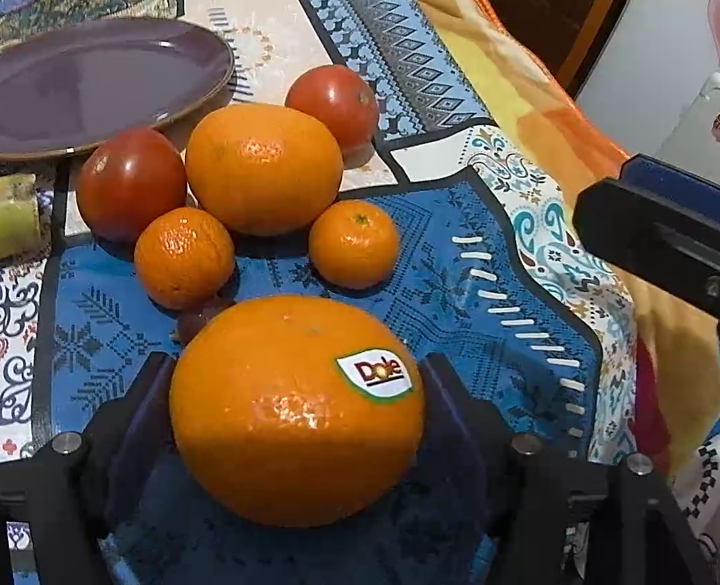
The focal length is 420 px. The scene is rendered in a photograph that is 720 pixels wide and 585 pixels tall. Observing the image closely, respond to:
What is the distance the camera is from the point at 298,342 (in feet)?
0.306

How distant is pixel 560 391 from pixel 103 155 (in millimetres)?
196

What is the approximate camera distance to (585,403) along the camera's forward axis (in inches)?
5.82

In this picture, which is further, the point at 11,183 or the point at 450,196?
the point at 450,196

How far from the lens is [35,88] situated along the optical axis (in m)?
0.182

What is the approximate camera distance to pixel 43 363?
0.112 meters

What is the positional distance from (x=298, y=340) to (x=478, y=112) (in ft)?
0.686

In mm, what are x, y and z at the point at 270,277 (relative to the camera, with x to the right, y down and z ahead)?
(-35, -6, 160)

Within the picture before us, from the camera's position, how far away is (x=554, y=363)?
0.490ft

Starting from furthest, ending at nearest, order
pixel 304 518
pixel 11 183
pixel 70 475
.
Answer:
pixel 11 183 → pixel 304 518 → pixel 70 475

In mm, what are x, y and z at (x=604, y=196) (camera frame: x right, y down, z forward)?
(57, -20, 82)

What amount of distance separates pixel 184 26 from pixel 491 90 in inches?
9.03

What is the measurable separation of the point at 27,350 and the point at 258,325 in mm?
94

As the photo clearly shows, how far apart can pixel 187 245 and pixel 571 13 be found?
2046 mm

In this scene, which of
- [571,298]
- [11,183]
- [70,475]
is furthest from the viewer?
[571,298]

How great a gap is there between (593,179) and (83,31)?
1.265 ft

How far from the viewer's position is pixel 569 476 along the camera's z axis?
0.072 meters

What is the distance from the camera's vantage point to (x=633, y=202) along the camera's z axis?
77 mm

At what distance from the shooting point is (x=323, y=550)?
10.3 centimetres

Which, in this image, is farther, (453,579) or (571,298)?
(571,298)

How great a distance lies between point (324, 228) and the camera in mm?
153

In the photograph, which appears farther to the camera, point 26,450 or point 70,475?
point 26,450

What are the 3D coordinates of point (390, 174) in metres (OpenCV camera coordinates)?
(0.017, -0.060, 0.208)
